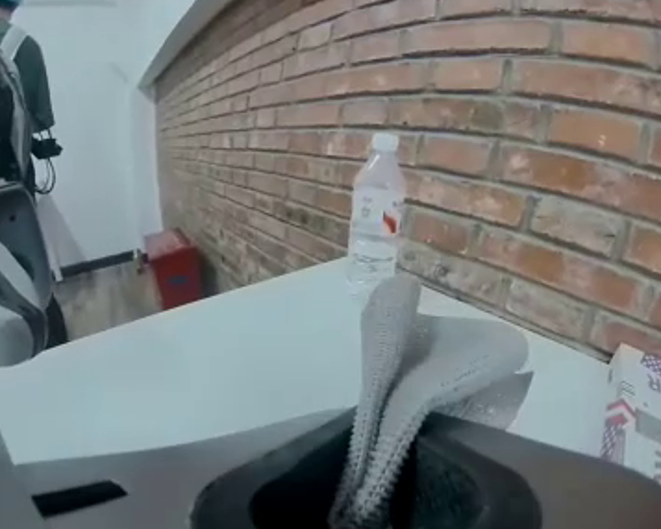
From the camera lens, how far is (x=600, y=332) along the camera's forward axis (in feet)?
0.83

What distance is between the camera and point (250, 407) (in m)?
0.23

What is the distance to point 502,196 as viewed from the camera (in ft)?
1.07

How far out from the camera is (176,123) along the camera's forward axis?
1472 millimetres

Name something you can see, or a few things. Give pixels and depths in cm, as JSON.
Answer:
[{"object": "cloth", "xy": [408, 363], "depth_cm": 9.8}]

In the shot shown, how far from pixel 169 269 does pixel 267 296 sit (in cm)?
102.2

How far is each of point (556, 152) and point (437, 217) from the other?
19.3 centimetres

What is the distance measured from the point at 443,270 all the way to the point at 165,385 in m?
0.40

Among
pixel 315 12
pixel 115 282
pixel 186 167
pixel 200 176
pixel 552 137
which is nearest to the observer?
pixel 552 137

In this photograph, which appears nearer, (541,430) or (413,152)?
(541,430)

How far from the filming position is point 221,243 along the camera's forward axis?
1176 millimetres

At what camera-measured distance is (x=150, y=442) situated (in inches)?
7.30

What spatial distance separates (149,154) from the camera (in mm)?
2144

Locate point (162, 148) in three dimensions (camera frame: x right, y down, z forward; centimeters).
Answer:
(-127.9, -85.6, 190.6)

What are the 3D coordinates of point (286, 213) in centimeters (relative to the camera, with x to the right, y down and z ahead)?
(-11.8, -13.4, 73.6)

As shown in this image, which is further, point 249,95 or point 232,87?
point 232,87

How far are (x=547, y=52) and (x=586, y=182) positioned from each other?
0.17 meters

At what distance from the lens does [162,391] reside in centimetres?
23.6
